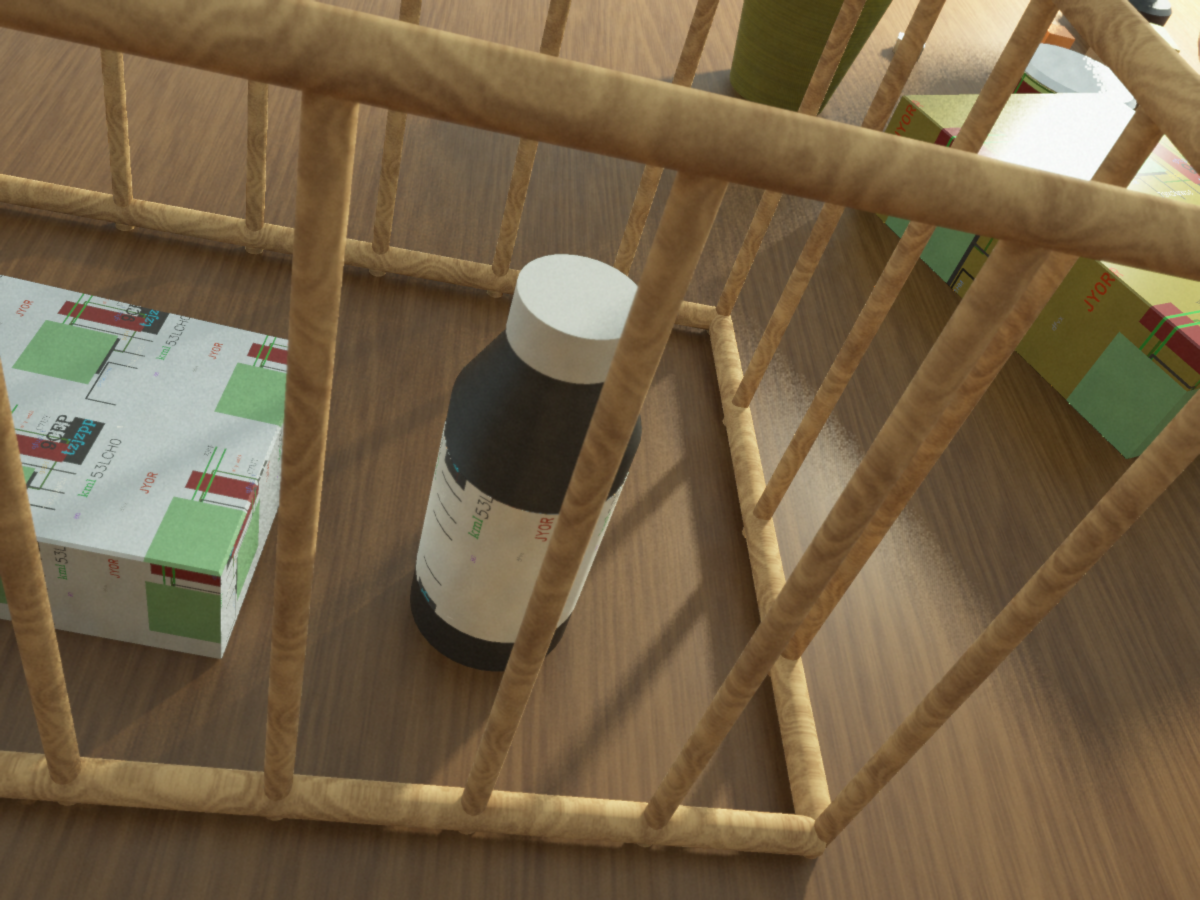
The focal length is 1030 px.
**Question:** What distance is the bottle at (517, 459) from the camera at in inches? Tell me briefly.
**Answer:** About 9.3 inches.

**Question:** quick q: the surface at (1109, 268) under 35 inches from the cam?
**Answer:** Yes

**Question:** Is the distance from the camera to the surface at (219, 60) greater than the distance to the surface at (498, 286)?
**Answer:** No

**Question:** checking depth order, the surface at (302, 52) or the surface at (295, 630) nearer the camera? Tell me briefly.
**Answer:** The surface at (302, 52), by the look of it.

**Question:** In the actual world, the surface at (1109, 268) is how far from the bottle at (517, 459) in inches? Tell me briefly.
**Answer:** They're about 12.6 inches apart.

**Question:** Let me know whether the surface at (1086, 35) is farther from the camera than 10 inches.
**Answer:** No

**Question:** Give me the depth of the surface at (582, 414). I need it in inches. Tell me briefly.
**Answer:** Around 9.2 inches.

